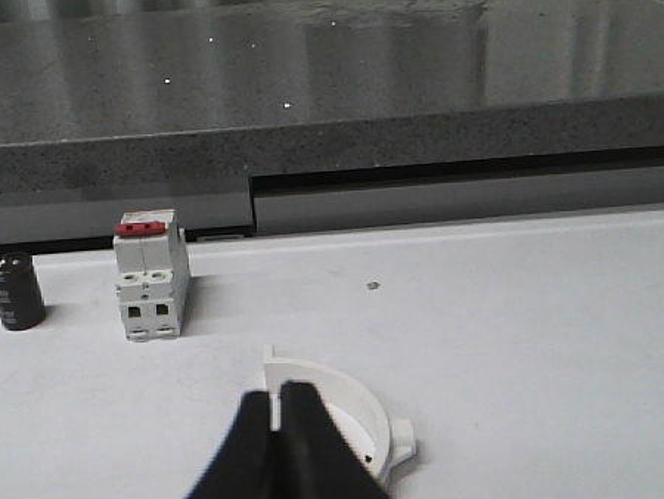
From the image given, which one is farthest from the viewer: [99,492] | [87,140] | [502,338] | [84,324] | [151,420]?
[87,140]

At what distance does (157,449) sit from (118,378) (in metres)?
0.072

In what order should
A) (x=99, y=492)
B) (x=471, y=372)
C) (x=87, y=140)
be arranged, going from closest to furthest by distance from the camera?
1. (x=99, y=492)
2. (x=471, y=372)
3. (x=87, y=140)

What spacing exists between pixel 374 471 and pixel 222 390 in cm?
11.8

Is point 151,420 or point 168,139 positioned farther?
point 168,139

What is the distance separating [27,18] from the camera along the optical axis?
102.2cm

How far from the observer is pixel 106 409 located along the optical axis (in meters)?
0.410

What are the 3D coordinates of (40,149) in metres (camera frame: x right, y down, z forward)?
(-0.219, -0.075, 0.533)

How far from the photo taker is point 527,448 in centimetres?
37.3

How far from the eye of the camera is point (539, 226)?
58.8 cm

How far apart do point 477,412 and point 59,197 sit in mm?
356

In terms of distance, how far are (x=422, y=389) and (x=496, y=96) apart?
0.870 ft

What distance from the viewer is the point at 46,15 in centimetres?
100.6

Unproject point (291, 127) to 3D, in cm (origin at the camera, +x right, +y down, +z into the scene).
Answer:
(-3.1, -9.2, 54.4)

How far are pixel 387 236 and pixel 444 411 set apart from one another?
0.210m

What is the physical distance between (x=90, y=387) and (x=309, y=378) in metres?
0.134

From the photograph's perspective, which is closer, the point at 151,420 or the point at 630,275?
the point at 151,420

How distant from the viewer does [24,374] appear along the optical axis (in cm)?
44.3

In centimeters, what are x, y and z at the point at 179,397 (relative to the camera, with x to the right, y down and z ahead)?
(-8.8, 8.6, 41.6)

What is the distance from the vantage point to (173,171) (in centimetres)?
55.3

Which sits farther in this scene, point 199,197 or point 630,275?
point 199,197

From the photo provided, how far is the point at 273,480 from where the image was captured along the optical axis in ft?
0.298

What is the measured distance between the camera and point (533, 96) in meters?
0.568
